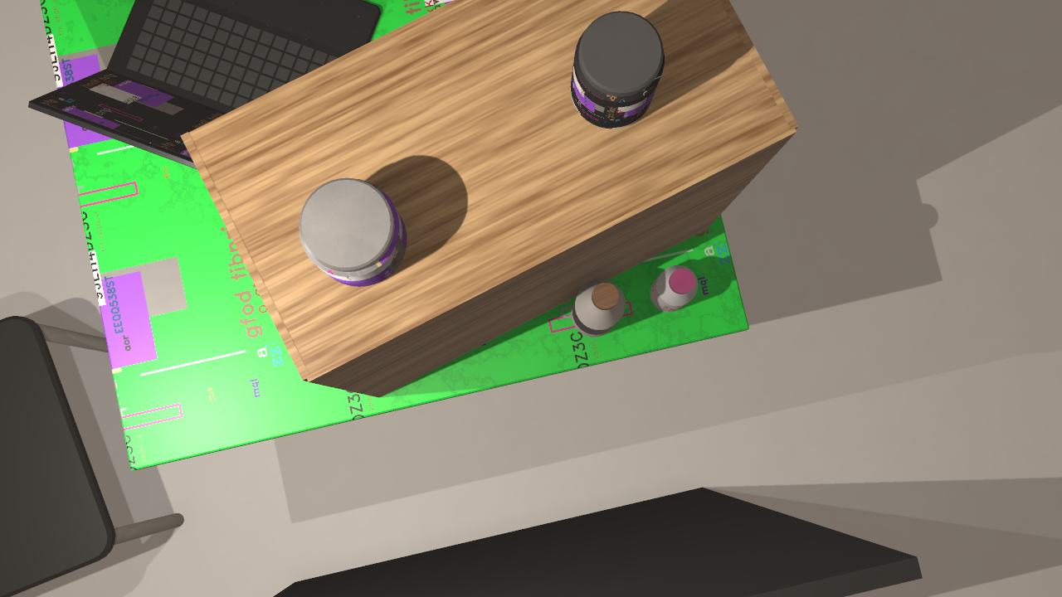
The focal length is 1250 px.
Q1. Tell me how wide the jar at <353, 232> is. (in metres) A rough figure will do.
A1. 0.1 m.

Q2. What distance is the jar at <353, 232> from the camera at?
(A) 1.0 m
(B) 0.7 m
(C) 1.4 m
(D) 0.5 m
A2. (A) 1.0 m

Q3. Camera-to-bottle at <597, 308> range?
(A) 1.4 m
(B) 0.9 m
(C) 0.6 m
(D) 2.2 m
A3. (A) 1.4 m

